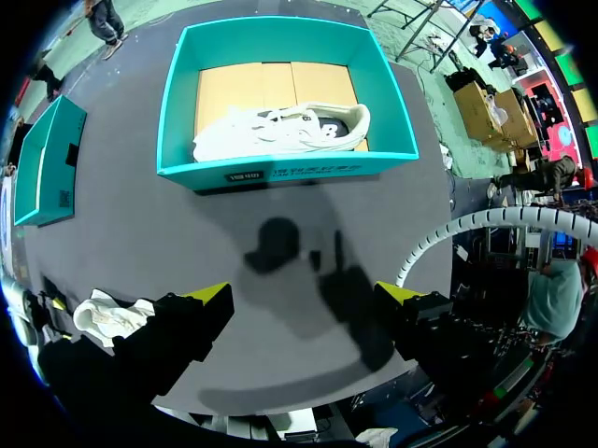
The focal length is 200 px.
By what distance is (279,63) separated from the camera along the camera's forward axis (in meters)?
0.352

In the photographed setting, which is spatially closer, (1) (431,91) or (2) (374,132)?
(2) (374,132)

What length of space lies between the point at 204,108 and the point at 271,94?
140 millimetres

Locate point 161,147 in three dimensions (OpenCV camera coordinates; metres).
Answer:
(-0.174, -0.083, 0.187)

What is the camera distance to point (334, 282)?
0.374m

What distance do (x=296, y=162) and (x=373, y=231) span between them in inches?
9.44

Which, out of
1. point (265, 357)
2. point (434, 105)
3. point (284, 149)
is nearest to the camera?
point (284, 149)

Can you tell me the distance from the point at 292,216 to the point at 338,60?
38.5 centimetres

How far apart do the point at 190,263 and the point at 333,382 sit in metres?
0.447

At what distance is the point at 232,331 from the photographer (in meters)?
0.328

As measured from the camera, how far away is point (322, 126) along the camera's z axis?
1.051 feet

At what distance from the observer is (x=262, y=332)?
0.341m

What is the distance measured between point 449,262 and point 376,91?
50.3cm

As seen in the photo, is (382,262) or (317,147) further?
(382,262)

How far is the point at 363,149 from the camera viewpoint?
0.387 m

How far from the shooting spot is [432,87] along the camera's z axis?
4.736ft

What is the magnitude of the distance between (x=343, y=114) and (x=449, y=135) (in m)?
1.891

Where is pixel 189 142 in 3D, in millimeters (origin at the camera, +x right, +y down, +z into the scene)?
(-201, -128, 292)

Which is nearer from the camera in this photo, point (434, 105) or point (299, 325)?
point (299, 325)

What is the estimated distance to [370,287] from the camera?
391 millimetres

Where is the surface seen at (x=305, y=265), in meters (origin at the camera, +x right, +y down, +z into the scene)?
(0.004, 0.095, 0.363)

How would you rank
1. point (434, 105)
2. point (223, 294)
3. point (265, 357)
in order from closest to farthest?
point (223, 294) < point (265, 357) < point (434, 105)

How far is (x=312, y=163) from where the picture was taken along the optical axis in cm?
25.2
